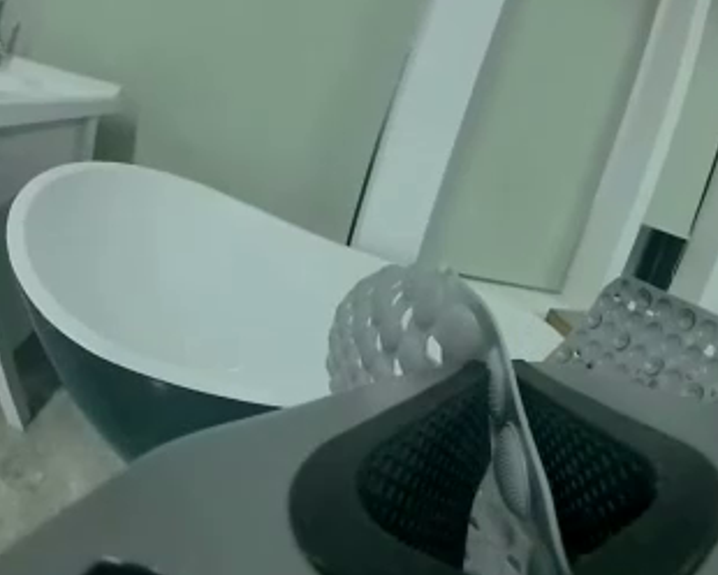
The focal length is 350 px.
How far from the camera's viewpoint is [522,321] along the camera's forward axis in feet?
3.351

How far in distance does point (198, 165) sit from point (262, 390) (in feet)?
3.025

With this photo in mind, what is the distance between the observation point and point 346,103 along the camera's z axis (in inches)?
42.61

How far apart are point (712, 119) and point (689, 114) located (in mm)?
239

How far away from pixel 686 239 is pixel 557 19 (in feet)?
5.140

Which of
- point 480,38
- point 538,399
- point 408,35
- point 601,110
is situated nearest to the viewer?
point 538,399

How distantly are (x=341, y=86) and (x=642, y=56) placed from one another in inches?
53.22

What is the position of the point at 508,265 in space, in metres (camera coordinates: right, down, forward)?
(0.633, -0.075, 1.434)

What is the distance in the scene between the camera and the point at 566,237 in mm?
1384

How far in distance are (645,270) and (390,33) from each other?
2.087 m

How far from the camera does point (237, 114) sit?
3.590 ft

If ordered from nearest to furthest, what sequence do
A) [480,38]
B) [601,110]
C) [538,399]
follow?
[538,399] → [480,38] → [601,110]

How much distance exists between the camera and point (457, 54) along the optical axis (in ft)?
2.871

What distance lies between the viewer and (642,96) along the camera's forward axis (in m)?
1.005

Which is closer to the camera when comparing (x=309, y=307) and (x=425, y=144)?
(x=309, y=307)

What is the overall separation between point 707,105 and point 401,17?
1.758 metres

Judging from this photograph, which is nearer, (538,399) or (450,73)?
(538,399)

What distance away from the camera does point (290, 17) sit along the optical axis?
948mm

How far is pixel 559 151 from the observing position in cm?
119.2

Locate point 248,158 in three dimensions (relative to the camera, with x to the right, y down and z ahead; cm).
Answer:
(-38.4, -40.4, 116.4)

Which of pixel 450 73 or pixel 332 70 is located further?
pixel 332 70

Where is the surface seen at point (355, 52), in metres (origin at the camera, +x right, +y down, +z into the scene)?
(-0.059, -0.746, 1.002)

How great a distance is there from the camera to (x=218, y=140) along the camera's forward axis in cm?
113.1
